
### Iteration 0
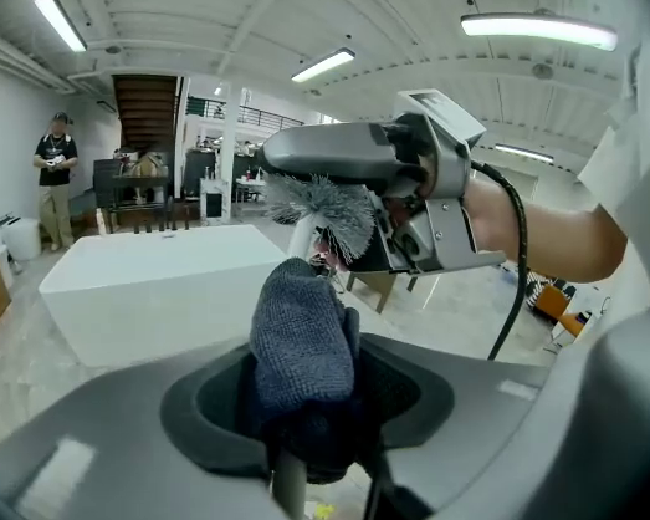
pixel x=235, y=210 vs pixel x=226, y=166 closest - pixel x=226, y=166
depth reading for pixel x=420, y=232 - 120 millimetres

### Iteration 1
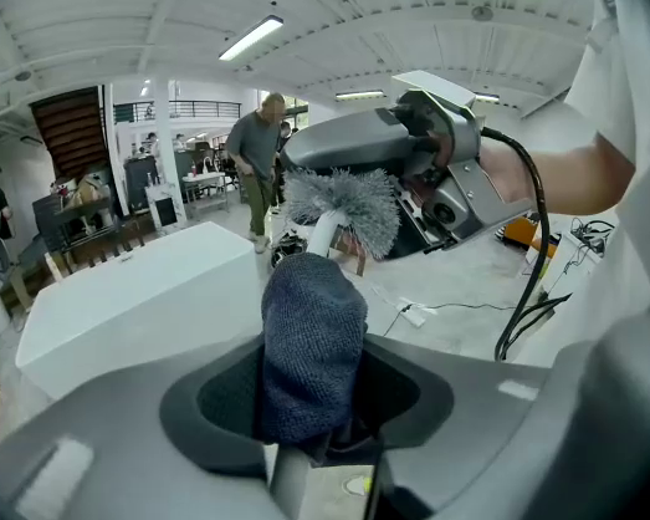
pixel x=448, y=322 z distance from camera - 1351 millimetres
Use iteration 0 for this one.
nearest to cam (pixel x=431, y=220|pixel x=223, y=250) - pixel x=431, y=220
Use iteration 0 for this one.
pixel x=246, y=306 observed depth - 1148 millimetres
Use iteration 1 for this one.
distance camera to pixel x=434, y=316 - 1411 millimetres
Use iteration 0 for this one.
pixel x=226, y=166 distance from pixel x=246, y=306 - 2792 millimetres
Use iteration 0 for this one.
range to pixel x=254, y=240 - 1326 millimetres
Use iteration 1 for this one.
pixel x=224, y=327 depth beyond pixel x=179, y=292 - 311 millimetres
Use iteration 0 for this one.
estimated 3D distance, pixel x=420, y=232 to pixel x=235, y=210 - 3799 millimetres
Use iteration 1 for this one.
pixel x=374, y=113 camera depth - 98 millimetres
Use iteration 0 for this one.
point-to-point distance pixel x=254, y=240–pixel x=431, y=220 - 1355 millimetres
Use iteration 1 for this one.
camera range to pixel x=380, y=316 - 1419 millimetres
